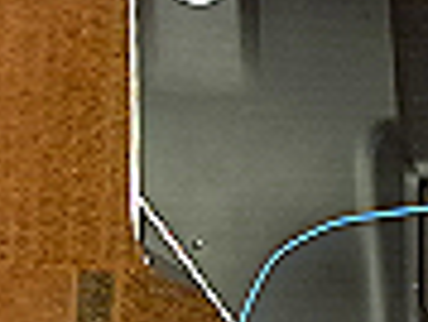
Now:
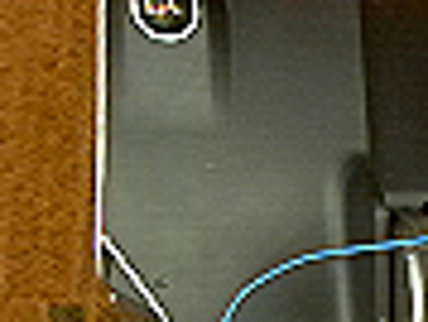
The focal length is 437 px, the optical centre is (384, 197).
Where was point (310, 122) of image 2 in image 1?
[339, 88]
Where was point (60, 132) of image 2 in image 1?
[84, 102]
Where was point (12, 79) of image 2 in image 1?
[35, 47]
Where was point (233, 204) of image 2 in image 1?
[264, 169]
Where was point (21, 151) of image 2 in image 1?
[46, 120]
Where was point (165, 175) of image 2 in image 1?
[198, 139]
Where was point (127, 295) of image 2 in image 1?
[162, 257]
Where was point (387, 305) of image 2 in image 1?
[416, 270]
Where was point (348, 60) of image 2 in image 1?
[377, 24]
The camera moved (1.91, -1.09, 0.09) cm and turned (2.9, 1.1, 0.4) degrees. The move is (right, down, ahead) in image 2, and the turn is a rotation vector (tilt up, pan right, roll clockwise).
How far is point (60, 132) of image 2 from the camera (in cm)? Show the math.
Same point in image 1: (84, 102)
Lens distortion: small
With the camera's turn undone = (84, 102) rotated by (-2.9, -1.1, -0.4) degrees = (74, 126)
Disparity in x = 74 - 60 = 14 px
Pixels from centre = 74 - 384 = -310 px
Depth = (focal length * move right - pixels from centre * move ahead) / disparity = (437 * 1.91 - (-310) * 0.09) / 14 = (834.67 - (-27.9)) / 14 = 862.57 / 14 = 61.6 cm
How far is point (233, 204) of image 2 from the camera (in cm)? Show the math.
Same point in image 1: (264, 169)
Lens distortion: small
With the camera's turn undone = (264, 169) rotated by (-2.9, -1.1, -0.4) degrees = (255, 192)
Disparity in x = 255 - 233 = 22 px
Pixels from centre = 255 - 384 = -129 px
Depth = (focal length * move right - pixels from centre * move ahead) / disparity = (437 * 1.91 - (-129) * 0.09) / 22 = (834.67 - (-11.61)) / 22 = 846.28 / 22 = 38.5 cm
